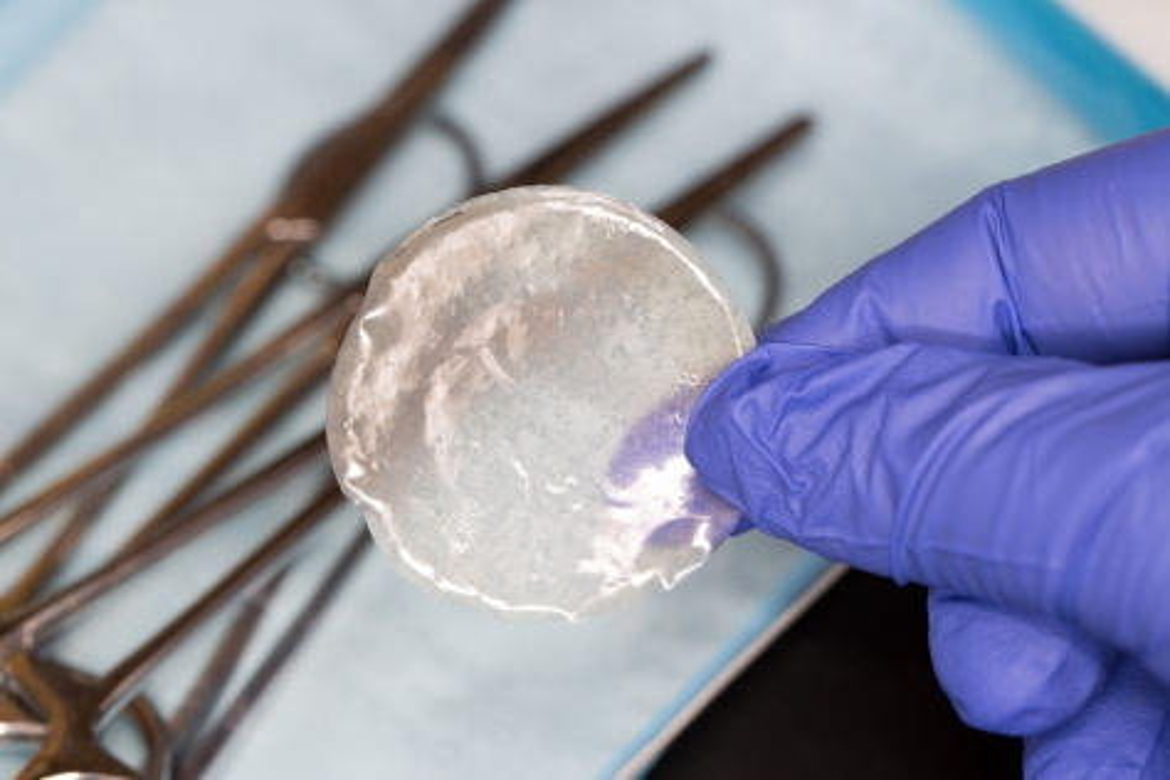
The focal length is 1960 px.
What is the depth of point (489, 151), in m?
0.297
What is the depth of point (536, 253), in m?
0.223
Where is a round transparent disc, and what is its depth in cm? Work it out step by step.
Location: (536, 401)
Endpoints: (512, 613), (556, 188)
Size in the image = √((556 - 512)² + (613 - 188)²) = 427 px
True size ≈ 4.9 cm
Distance from the camera = focal length × true size / size in the image = 1960 × 4.9 / 427 = 22.5 cm
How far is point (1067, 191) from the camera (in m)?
0.220
